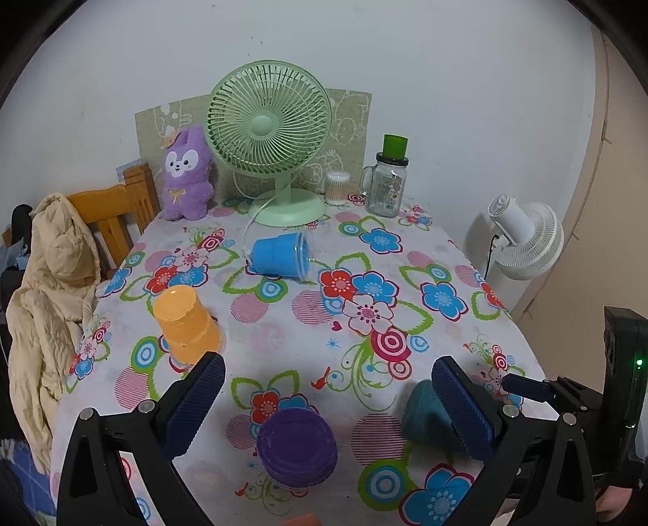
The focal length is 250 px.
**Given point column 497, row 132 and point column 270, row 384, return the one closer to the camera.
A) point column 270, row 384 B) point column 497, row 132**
A

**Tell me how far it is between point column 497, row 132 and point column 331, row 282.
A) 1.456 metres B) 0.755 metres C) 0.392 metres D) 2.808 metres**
B

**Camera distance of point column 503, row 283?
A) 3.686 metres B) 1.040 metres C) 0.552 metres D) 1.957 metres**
B

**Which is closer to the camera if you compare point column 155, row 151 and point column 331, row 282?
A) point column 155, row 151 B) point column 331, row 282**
B

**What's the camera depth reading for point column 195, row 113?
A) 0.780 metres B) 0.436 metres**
B

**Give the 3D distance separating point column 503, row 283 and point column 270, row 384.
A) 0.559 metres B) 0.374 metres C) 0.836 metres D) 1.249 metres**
D

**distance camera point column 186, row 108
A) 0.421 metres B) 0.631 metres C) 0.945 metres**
A

